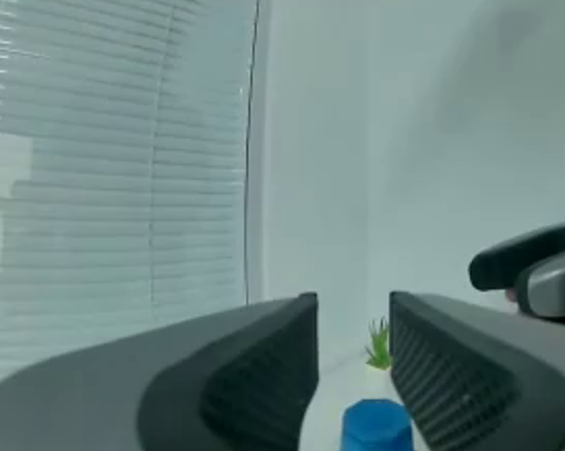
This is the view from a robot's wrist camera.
Input: Is pixel (417, 23) farther from the camera than pixel (557, 387)? (yes/no)
Output: Yes.
Input: ok so pixel (317, 255) and pixel (119, 282), which one is further away from the camera in this shot
Reply in plain English.
Output: Looks like pixel (317, 255).
Input: Is the separation between pixel (245, 170) and the camera under 20 cm? (yes/no)
Output: No.
Input: Compared with pixel (445, 89), is pixel (539, 178) closer to the camera? (yes/no)
Output: Yes.
